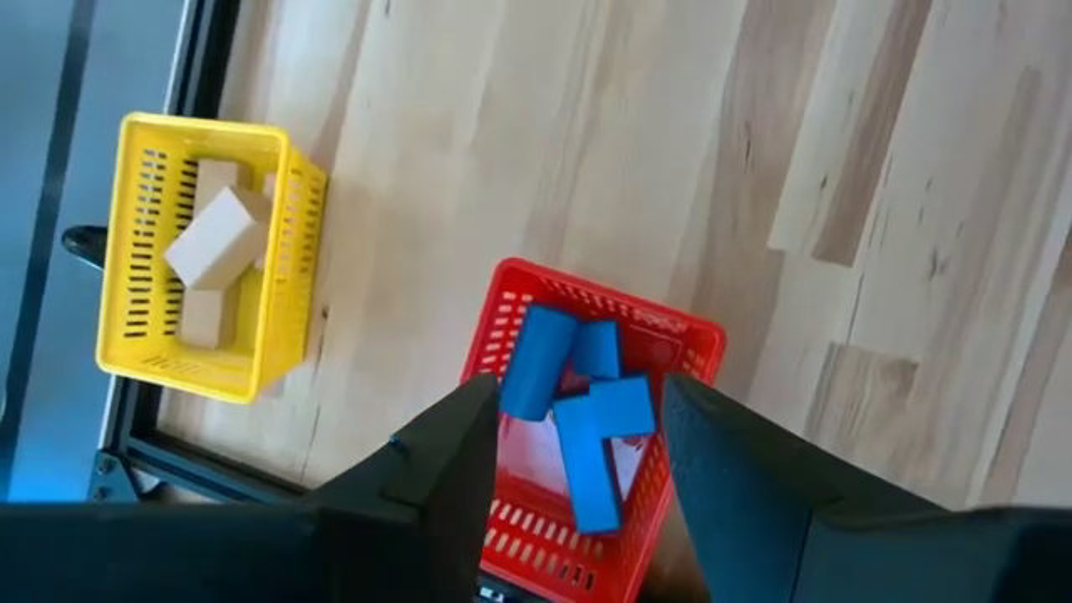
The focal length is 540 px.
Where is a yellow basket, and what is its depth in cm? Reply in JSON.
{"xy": [136, 342], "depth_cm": 33.7}
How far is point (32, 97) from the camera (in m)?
0.398
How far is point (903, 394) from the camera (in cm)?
28.9
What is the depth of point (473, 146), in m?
0.332
